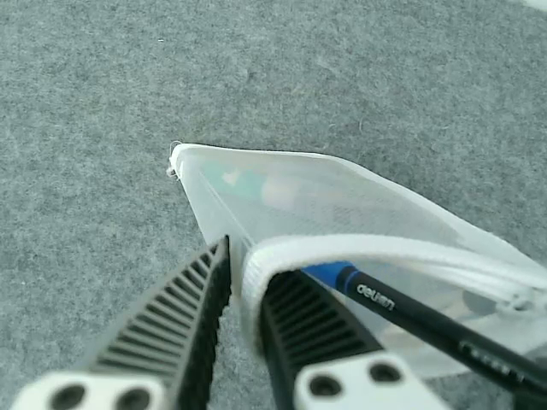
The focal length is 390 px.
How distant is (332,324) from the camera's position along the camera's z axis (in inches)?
3.62

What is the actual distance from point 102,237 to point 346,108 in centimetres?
23.9

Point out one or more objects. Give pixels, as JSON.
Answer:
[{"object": "pouch", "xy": [342, 205]}]

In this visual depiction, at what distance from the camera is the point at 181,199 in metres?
0.314

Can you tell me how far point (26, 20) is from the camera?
33.9 centimetres

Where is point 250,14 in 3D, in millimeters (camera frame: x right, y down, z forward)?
(-20, -182, 364)

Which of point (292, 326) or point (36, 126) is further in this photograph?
point (36, 126)

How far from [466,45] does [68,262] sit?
40.7cm

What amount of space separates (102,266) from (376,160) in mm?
246

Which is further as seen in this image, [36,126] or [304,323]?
[36,126]

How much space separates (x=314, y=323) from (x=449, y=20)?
39.6cm

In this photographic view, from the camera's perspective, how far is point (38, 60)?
333 millimetres

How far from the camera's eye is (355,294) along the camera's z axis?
0.124 meters

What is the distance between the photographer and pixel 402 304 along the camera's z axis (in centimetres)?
11.8

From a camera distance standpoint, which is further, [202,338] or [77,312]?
[77,312]

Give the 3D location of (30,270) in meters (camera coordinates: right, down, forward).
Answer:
(-0.179, 0.046, 0.286)

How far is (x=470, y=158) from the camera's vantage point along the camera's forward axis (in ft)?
1.188

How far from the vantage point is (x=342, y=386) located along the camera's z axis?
71mm
